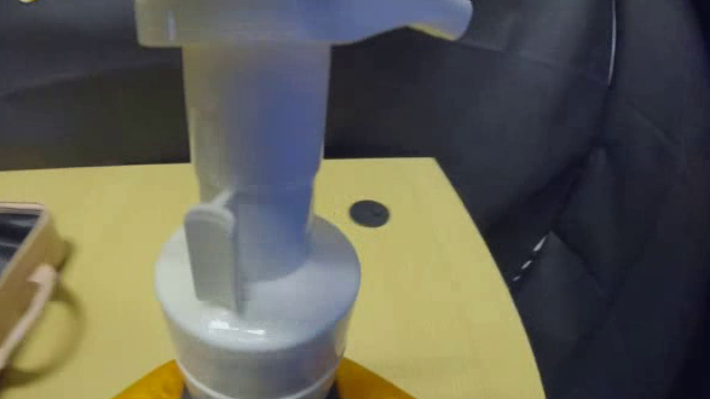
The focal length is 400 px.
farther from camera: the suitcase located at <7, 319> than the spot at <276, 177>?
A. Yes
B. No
A
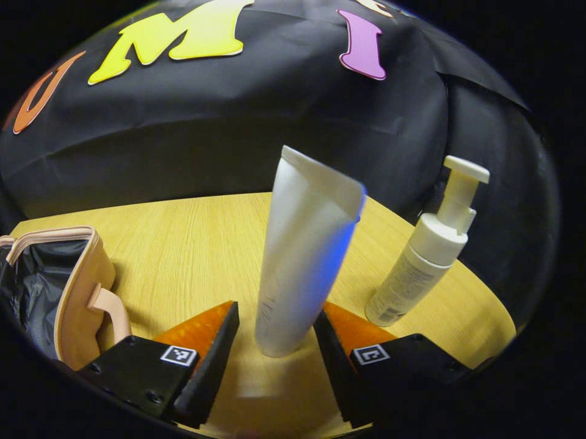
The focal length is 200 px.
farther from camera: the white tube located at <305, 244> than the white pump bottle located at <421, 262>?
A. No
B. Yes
A
